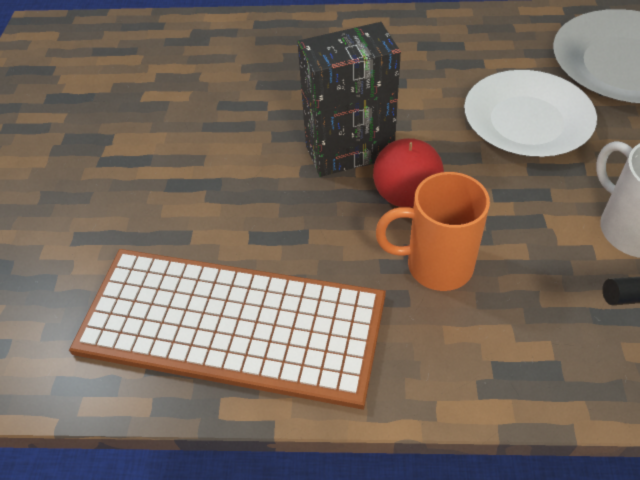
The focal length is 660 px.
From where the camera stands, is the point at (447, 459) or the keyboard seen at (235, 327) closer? the keyboard seen at (235, 327)
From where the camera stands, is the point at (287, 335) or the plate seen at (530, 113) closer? the point at (287, 335)
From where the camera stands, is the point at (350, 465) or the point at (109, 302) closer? the point at (109, 302)
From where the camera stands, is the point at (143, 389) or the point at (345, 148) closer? the point at (143, 389)
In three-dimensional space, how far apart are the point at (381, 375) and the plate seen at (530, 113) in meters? 0.423 metres
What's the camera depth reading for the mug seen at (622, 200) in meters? 0.692 metres
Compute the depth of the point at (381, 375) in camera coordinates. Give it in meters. 0.649 metres
